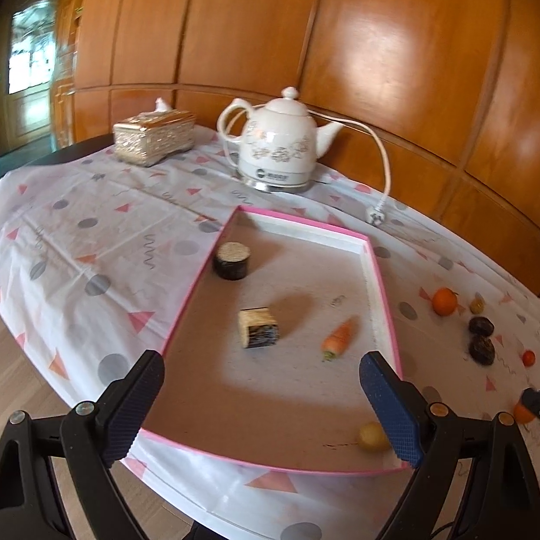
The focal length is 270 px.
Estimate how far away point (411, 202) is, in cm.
50.1
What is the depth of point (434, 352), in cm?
25.6
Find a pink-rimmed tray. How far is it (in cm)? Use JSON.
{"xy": [387, 314], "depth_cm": 24.5}
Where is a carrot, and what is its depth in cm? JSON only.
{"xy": [338, 337], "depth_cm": 22.5}
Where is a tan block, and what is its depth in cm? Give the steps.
Location: (258, 328)
Edges: (256, 307), (260, 347)
Apparent size = √((260 - 256)² + (347 - 307)²) = 40 px
True size ≈ 3.3 cm
Distance from the camera = focal length × true size / apparent size = 270 × 3.3 / 40 = 22.3 cm
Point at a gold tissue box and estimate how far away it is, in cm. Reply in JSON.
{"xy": [154, 137], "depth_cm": 47.1}
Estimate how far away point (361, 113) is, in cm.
45.0
